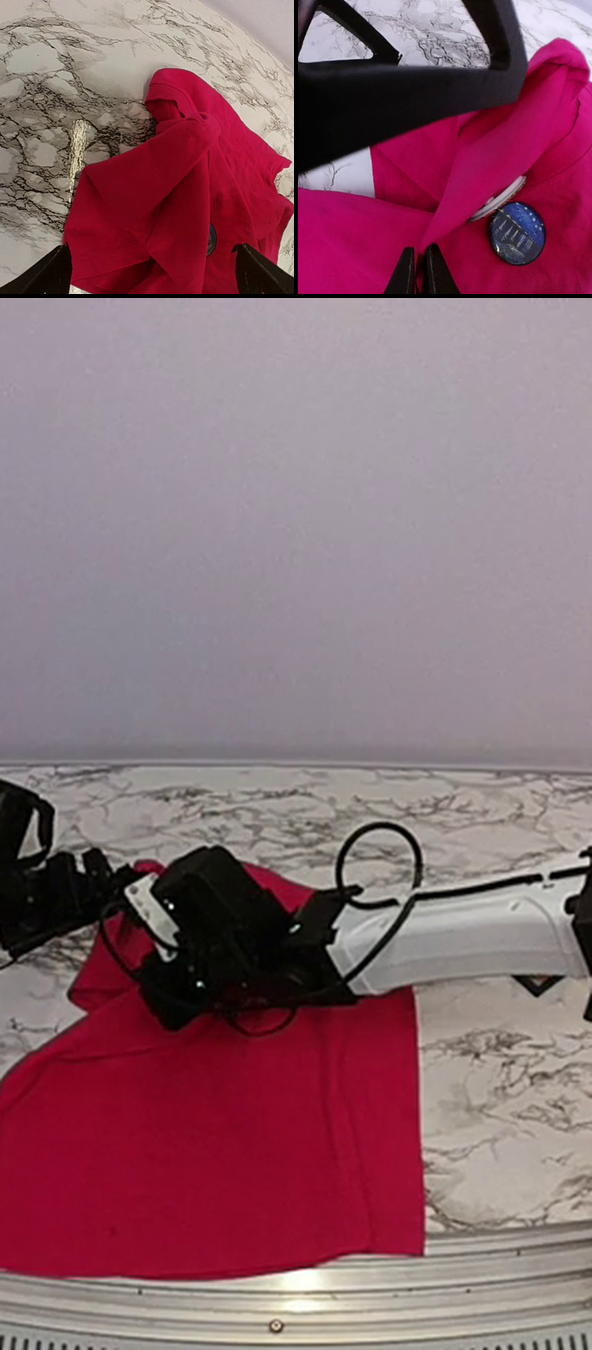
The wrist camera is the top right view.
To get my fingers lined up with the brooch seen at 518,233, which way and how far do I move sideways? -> Best guess: 6.6 centimetres right.
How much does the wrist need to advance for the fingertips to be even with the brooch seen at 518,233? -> About 2.1 centimetres.
